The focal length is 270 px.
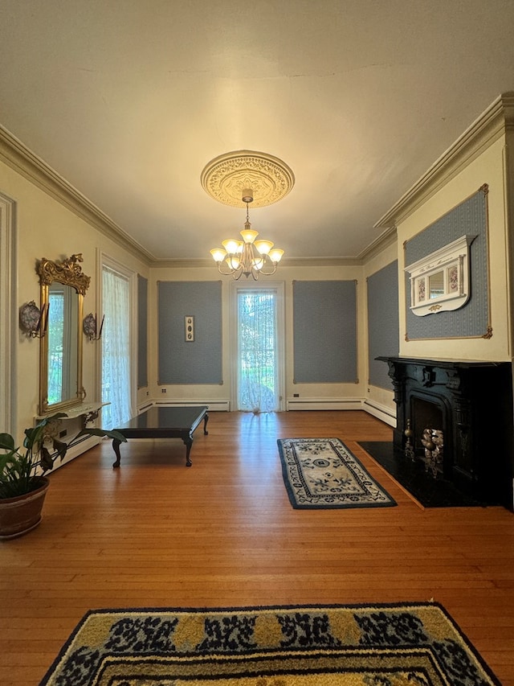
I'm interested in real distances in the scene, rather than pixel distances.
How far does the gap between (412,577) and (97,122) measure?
3.71 m

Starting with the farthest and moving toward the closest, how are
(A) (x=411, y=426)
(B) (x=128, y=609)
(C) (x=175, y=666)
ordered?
(A) (x=411, y=426) → (B) (x=128, y=609) → (C) (x=175, y=666)

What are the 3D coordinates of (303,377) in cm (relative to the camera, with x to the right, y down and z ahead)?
(94, 71, 559)

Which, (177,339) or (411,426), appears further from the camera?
(177,339)

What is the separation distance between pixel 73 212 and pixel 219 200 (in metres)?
1.79

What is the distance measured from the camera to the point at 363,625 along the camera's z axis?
4.12ft

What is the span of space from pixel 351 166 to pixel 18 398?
380 centimetres

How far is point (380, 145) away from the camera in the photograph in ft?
7.79

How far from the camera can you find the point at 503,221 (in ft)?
6.89

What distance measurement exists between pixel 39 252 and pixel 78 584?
2.86 m

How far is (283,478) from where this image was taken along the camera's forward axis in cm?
266

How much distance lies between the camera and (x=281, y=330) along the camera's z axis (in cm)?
560

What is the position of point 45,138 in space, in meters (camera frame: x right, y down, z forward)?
(-1.77, -1.70, 2.29)

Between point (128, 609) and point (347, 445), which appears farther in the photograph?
point (347, 445)

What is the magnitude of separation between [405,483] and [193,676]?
216 cm

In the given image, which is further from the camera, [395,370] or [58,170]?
[395,370]

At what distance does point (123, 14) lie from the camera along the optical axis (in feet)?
4.70

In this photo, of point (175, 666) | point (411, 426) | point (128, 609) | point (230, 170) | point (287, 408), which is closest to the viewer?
point (175, 666)

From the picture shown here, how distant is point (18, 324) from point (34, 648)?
7.70ft

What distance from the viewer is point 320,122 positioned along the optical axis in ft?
6.98

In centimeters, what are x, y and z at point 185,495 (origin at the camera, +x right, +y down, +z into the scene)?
(-63, 133, 239)

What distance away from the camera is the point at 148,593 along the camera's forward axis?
56.9 inches

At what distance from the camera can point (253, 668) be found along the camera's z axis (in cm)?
110
